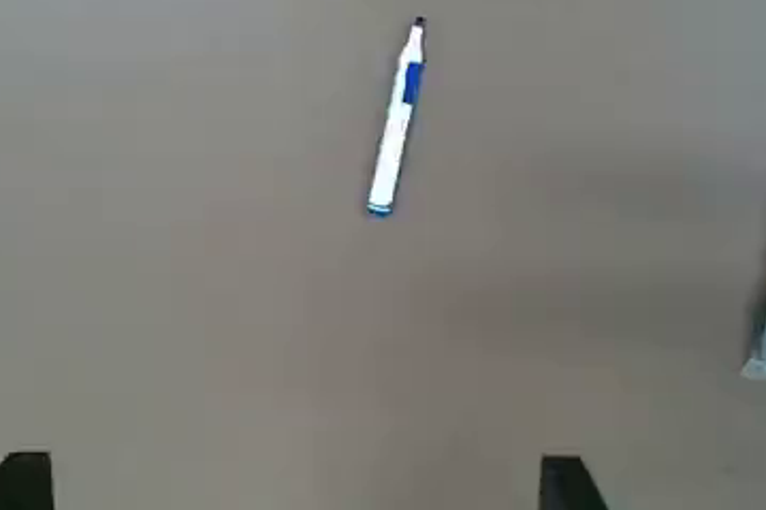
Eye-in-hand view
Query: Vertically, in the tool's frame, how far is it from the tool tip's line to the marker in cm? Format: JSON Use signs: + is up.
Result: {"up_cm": 5.4}
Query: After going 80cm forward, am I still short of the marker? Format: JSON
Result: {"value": false}
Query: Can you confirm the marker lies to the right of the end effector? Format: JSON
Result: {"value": true}
